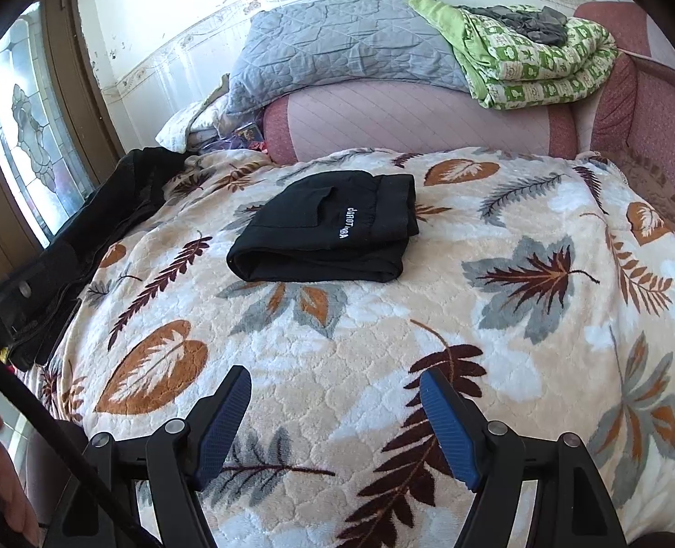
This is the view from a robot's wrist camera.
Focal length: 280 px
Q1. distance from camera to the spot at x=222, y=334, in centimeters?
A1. 26

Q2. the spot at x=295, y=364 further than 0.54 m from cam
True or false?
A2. false

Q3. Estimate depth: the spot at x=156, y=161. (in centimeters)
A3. 66

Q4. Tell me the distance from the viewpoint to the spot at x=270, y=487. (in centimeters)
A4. 14

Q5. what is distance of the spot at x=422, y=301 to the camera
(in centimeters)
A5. 25

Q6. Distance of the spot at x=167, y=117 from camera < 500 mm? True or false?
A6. false

